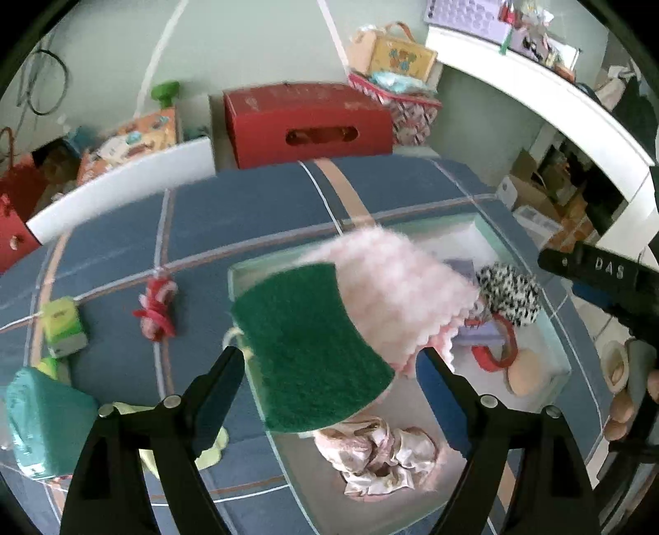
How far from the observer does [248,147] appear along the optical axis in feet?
1.228

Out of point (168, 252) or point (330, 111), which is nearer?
point (168, 252)

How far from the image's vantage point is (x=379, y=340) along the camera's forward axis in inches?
6.51

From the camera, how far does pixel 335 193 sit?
30.4 cm

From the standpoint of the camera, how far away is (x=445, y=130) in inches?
32.08

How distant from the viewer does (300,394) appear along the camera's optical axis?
0.402ft

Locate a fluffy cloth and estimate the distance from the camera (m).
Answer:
(391, 288), 0.173 m

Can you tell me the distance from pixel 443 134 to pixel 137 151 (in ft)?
3.386

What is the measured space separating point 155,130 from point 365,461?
0.557 metres

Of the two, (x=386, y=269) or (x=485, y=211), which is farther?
(x=485, y=211)

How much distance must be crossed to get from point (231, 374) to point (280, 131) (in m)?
0.422

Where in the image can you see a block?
(45,424)

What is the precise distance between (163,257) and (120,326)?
86 millimetres

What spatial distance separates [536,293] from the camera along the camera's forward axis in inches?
7.59

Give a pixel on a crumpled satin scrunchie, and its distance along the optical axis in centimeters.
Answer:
(379,457), 13.3 centimeters

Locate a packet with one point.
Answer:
(64, 325)

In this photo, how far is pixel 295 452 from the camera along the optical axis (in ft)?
0.489

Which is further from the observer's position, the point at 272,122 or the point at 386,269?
the point at 272,122

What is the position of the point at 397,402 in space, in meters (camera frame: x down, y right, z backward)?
(0.092, 0.054, -0.177)

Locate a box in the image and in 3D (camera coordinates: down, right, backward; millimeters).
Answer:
(307, 124), at (-288, -38, -393)

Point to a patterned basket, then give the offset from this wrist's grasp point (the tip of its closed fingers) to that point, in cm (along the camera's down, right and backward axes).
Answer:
[406,107], offset (-45.9, 18.8, -35.3)

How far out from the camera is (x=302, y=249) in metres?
0.211

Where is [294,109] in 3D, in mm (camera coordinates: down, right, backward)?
(-308, -60, -370)
